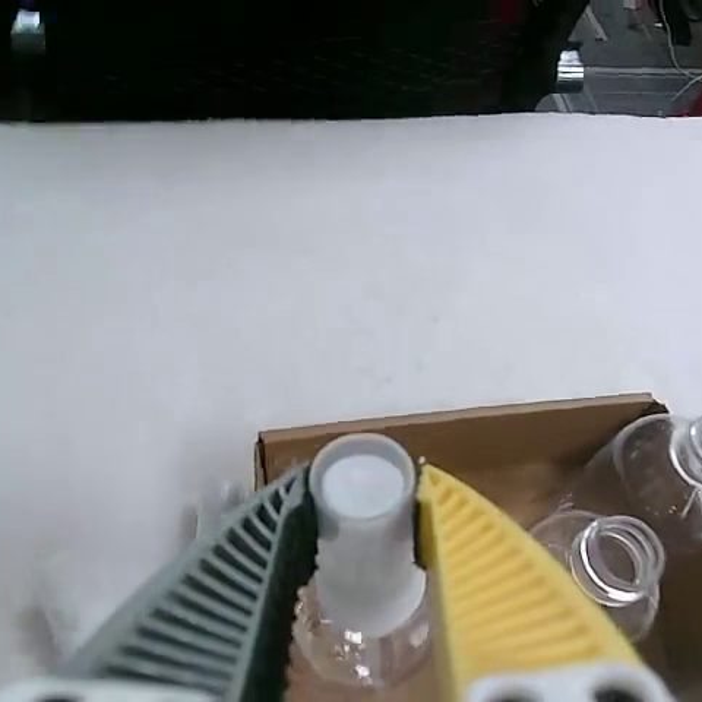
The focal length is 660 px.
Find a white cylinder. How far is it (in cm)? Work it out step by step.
Position in the image: (363, 476)
Edges: (319, 538), (413, 533)
Size in pixels = √((413 - 319)² + (538 - 533)²) = 94 px
Physical size ≈ 1.8 cm
Distance = focal length · physical size / size in pixels = 660 · 1.8 / 94 = 12.6 cm
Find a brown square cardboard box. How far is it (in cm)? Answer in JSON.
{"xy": [516, 452], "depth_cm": 28.2}
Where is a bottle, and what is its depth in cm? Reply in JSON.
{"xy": [613, 556], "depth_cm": 18.6}
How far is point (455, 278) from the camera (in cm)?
35.4
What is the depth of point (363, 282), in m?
0.344
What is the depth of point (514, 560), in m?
0.105
